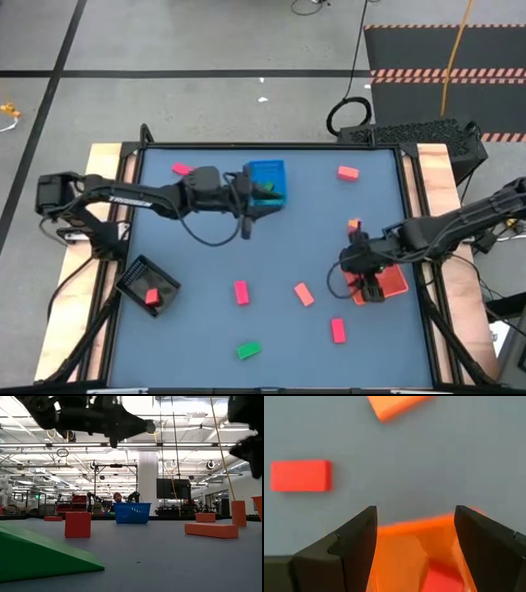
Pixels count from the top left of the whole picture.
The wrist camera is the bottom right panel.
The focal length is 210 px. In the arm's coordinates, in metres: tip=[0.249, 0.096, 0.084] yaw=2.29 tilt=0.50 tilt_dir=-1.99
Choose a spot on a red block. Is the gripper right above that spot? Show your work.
Red block: pixel (442, 576)
Going straight down, the gripper lands at: (428, 506)
Offset right in the image ~ 0.013 m
Offset up in the image ~ -0.054 m
Image right, in the arm's axes = (cos(yaw), sin(yaw)) = (cos(2.29), sin(2.29)) = (-0.659, 0.752)
Image up, in the arm's axes = (-sin(yaw), cos(yaw)) = (-0.752, -0.659)
Move = offset right * image right + offset up * image up = 0.013 * (-0.659, 0.752) + (-0.054) * (-0.752, -0.659) = (0.032, 0.045) m
New position = tip + move = (0.249, 0.096) + (0.032, 0.045) = (0.281, 0.141) m
Distance to move = sqrt(0.032**2 + 0.045**2) = 0.055 m
Lined up (within 0.02 m)? 0.055 >= 0.02, so no
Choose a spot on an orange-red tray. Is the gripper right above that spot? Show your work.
Orange-red tray: pixel (408, 547)
Going straight down, the gripper lands at: (428, 506)
Offset right in the image ~ -0.018 m
Offset up in the image ~ -0.037 m
Image right, in the arm's axes = (cos(yaw), sin(yaw)) = (cos(2.29), sin(2.29)) = (-0.659, 0.752)
Image up, in the arm's axes = (-sin(yaw), cos(yaw)) = (-0.752, -0.659)
Move = offset right * image right + offset up * image up = -0.018 * (-0.659, 0.752) + (-0.037) * (-0.752, -0.659) = (0.040, 0.011) m
New position = tip + move = (0.249, 0.096) + (0.040, 0.011) = (0.289, 0.107) m
Distance to move = sqrt(0.040**2 + 0.011**2) = 0.041 m
Lined up (within 0.02 m)? 0.041 >= 0.02, so no
